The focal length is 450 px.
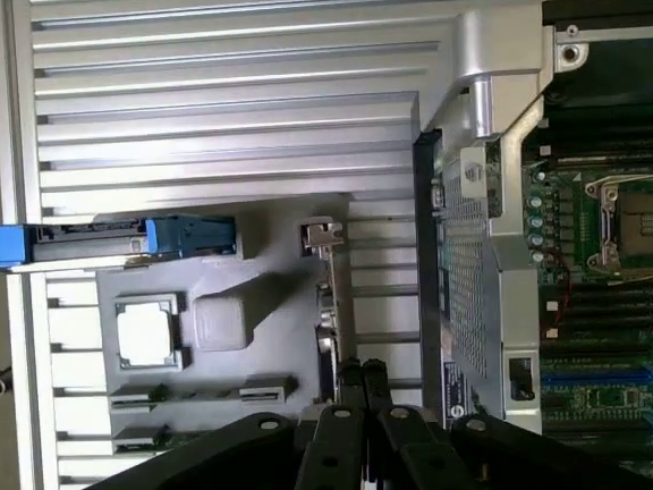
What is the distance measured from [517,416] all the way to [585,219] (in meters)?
0.205

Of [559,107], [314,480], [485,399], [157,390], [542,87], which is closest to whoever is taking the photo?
[314,480]

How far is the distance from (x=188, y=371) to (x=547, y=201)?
12.61 inches

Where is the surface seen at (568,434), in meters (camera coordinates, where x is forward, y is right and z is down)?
(0.343, 0.190, 0.149)

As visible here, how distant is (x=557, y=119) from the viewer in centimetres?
34.0

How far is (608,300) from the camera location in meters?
0.339

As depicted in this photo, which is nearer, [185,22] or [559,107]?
[559,107]

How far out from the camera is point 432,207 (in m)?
0.343

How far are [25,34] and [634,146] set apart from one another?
0.510 meters

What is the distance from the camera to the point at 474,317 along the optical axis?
247 mm

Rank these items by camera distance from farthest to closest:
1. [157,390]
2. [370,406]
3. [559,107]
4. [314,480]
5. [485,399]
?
[157,390] → [559,107] → [485,399] → [370,406] → [314,480]

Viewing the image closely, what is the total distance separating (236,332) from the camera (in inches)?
9.07

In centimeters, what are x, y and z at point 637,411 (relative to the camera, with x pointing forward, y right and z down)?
(34.2, 24.3, 13.0)

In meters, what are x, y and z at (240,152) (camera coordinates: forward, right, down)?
(0.376, -0.072, -0.078)

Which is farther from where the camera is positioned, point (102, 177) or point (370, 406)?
point (102, 177)

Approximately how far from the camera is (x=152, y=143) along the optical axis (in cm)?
38.2

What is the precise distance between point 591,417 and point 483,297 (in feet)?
0.670

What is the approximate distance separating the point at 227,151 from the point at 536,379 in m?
0.288

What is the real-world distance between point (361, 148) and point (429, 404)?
0.215 m

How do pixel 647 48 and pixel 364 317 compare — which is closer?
pixel 647 48

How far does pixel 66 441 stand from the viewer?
39.1 cm

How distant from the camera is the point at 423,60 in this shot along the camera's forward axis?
36.3 centimetres

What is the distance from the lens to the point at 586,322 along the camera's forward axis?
341 millimetres
